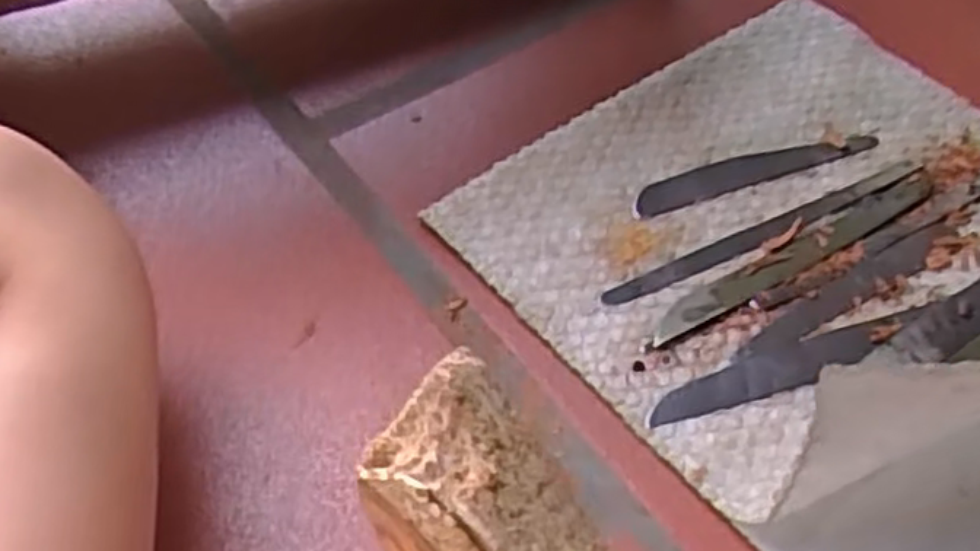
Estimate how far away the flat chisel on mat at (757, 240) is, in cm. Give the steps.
Edge pixels: (603, 303), (916, 166)
Physical size ≈ 16.8 cm
Apparent size = √((916 − 603)² + (303 − 166)²) = 342 px
Focal length ≈ 1020 px
Distance = focal length × physical size ÷ apparent size = 1020 × 16.8 ÷ 342 = 50.1 cm
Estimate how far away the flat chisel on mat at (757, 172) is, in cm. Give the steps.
Edge pixels: (634, 208), (871, 135)
Physical size ≈ 12.9 cm
Apparent size = √((871 − 634)² + (208 − 135)²) = 248 px
Distance = focal length × physical size ÷ apparent size = 1020 × 12.9 ÷ 248 = 53.1 cm
